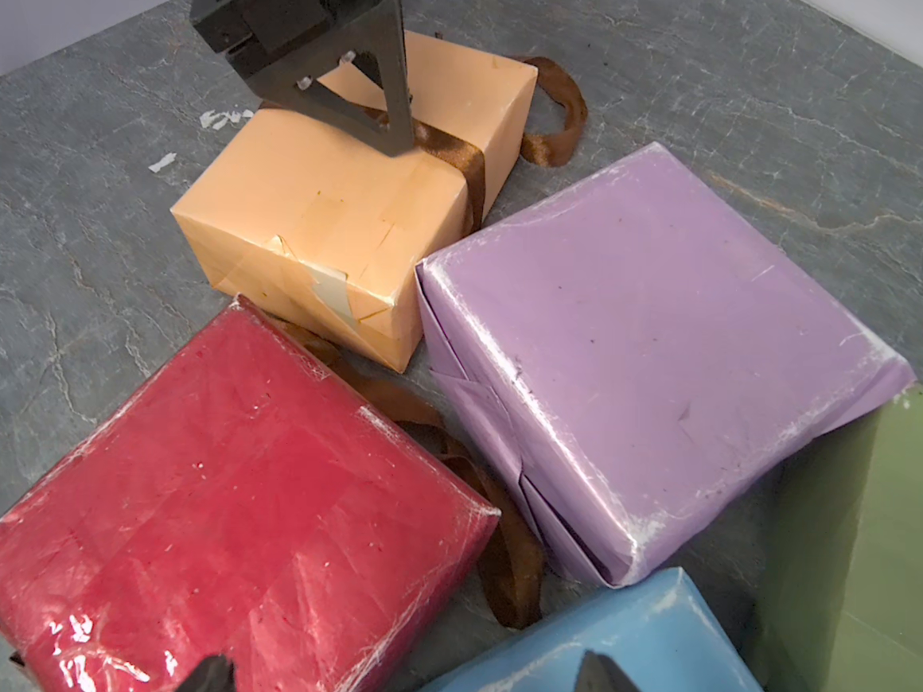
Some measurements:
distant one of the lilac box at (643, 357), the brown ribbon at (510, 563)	The brown ribbon.
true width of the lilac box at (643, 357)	14.1 centimeters.
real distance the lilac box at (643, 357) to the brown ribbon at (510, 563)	10.1 centimeters.
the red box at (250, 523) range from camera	18.4 centimeters.
